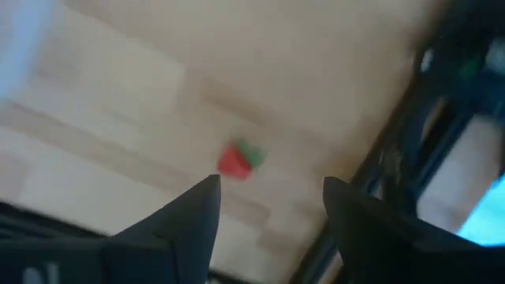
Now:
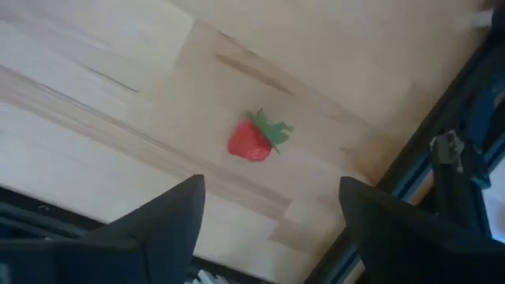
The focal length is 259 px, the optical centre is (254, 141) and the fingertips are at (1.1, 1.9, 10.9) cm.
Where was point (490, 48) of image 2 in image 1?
[414, 88]
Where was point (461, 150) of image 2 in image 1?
[400, 160]
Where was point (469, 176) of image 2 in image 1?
[405, 184]
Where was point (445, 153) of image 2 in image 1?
[390, 166]
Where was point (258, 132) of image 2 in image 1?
[241, 156]
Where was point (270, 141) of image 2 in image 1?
[251, 163]
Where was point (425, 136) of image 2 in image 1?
[374, 157]
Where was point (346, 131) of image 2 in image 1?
[314, 152]
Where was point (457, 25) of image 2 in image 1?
[390, 70]
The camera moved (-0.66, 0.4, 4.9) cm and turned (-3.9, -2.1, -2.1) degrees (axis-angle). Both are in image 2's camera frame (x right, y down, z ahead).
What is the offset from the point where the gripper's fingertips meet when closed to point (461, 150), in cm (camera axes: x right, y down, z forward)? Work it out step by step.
Match in image 1: (400, 160)
Lens distortion: small
With the camera's turn undone = (400, 160) rotated by (3.9, 2.1, 2.1) degrees = (412, 148)
Disparity in x = 412 - 461 = -49 px
Pixels from centre = 412 - 254 = 158 px
Depth = (focal length · move right - pixels from centre · move ahead) / disparity = (259 · (-0.66) - 158 · 4.9) / (-49) = (-170.94 - 774.2) / (-49) = -945.14 / (-49) = 19.3 cm
Right of the camera ≈ 15.7 cm
Down from the camera ≈ 0.6 cm
Offset = (right, down, depth) - fingertips = (15.7, 0.6, 19.3) - (1.1, 1.9, 10.9) = (14.6, -1.3, 8.4) cm
If I closed now, would that point be between the fingertips? no
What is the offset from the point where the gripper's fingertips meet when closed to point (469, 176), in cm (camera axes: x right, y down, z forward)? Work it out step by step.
Match in image 1: (405, 184)
Lens distortion: small
With the camera's turn undone = (405, 184) rotated by (3.9, 2.1, 2.1) degrees = (415, 173)
Disparity in x = 415 - 469 = -54 px
Pixels from centre = 415 - 254 = 161 px
Depth = (focal length · move right - pixels from centre · move ahead) / disparity = (259 · (-0.66) - 161 · 4.9) / (-54) = (-170.94 - 788.9) / (-54) = -959.84 / (-54) = 17.8 cm
Right of the camera ≈ 15.0 cm
Down from the camera ≈ 2.4 cm
Offset = (right, down, depth) - fingertips = (15.0, 2.4, 17.8) - (1.1, 1.9, 10.9) = (13.9, 0.5, 6.9) cm
If I closed now, would that point be between the fingertips? no
